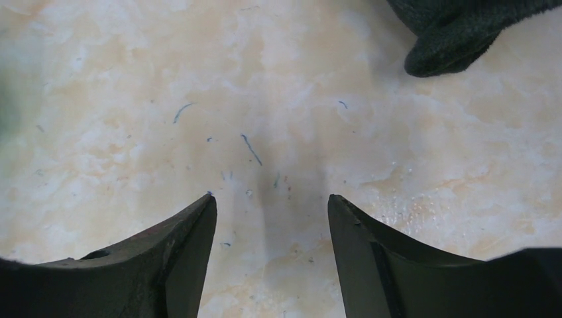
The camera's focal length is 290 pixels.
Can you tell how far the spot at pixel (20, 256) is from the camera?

19.0 cm

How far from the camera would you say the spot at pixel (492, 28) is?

10.9 cm

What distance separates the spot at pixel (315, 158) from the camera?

18.3 cm

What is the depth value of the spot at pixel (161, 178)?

18.9 cm

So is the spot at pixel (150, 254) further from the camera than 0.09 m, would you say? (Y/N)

N

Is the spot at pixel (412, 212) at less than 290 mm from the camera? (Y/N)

Y

